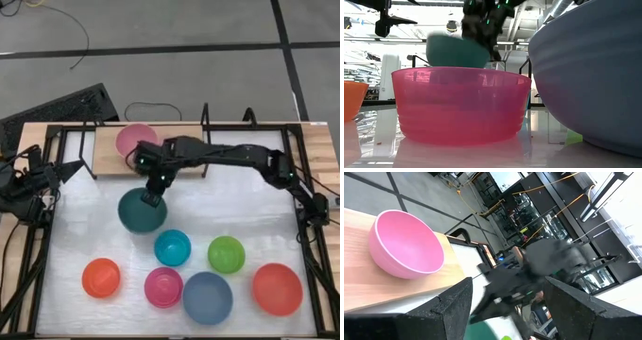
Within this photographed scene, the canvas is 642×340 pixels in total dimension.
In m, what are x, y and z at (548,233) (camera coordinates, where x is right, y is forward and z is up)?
(1.391, 3.838, 0.598)

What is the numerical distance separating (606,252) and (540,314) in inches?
114.56

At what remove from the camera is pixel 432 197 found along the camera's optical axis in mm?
2343

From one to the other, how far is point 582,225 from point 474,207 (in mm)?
2882

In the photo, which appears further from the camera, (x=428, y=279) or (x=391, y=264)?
(x=428, y=279)

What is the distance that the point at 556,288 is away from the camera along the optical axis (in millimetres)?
86

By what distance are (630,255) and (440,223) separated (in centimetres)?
445.4

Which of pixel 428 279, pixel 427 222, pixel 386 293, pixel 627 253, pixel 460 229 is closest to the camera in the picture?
pixel 386 293

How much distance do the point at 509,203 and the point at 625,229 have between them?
2819 millimetres

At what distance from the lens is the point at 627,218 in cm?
326.0

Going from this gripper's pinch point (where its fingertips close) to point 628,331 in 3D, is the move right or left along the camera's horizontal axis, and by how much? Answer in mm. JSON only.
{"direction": "right", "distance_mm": 31}

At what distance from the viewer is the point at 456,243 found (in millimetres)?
668

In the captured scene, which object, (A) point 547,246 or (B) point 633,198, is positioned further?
(B) point 633,198

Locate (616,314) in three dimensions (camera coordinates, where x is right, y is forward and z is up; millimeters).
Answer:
(46, 56, -21)

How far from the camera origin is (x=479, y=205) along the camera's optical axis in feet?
13.95

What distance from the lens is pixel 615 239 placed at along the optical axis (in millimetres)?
3795

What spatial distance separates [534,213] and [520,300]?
3804 mm

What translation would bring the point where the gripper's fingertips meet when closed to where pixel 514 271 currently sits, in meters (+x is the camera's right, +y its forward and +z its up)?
(0.025, 0.157, -0.005)

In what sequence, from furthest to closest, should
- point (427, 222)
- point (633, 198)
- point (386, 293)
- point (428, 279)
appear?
point (633, 198) → point (427, 222) → point (428, 279) → point (386, 293)

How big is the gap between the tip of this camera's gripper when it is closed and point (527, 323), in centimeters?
18.6

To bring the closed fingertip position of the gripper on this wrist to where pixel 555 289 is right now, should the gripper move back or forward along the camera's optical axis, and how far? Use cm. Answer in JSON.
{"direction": "back", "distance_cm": 2.3}

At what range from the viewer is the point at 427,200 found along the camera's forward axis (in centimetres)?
215.0

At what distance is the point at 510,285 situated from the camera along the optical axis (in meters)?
0.25

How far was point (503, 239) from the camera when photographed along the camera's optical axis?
415.2 centimetres

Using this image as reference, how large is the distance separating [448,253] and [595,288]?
4.78 meters

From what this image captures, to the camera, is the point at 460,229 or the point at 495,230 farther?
the point at 495,230

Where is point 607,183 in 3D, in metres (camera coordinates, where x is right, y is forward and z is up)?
(1.686, 2.238, 1.100)
